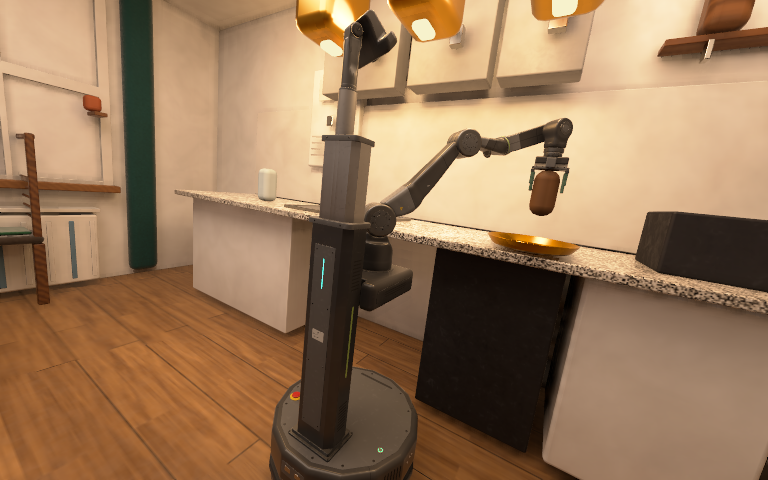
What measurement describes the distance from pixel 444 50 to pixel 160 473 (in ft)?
7.832

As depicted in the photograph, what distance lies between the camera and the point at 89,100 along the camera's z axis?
2270 millimetres

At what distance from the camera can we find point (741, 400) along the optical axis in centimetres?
89.3

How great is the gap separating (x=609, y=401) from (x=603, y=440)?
0.535ft

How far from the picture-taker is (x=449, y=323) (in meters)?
1.365

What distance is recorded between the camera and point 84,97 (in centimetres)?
226.1

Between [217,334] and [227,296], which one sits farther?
[227,296]

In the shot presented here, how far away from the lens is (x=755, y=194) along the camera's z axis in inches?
49.29

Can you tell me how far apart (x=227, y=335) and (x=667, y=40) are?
9.633ft

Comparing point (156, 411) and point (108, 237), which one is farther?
point (108, 237)

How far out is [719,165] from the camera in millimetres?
1299

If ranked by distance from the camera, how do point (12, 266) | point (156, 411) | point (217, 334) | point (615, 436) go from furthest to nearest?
point (12, 266) > point (217, 334) > point (156, 411) > point (615, 436)

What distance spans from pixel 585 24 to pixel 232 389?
2.508 metres

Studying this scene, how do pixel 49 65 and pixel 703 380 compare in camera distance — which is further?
pixel 49 65

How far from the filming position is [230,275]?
2.273 m

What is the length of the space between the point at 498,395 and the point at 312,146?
2.252 metres

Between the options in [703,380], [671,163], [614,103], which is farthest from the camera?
[614,103]

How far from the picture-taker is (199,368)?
1.604m

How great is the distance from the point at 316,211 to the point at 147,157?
2.191 metres

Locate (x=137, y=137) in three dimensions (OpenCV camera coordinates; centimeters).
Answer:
(-229.4, -95.4, 263.2)

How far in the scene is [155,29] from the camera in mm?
2679

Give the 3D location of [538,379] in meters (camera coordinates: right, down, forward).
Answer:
(0.648, 0.585, 1.186)

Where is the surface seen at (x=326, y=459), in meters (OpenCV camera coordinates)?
(-0.180, 0.686, 0.884)
